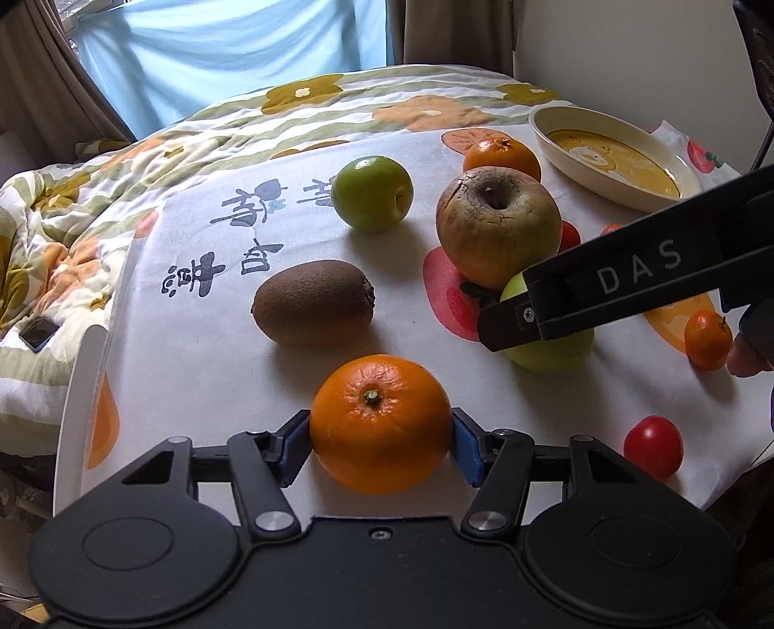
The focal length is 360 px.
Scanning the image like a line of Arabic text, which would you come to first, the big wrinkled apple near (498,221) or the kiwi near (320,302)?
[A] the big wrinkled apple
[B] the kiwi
A
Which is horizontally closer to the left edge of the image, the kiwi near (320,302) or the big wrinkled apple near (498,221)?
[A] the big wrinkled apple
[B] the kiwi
B
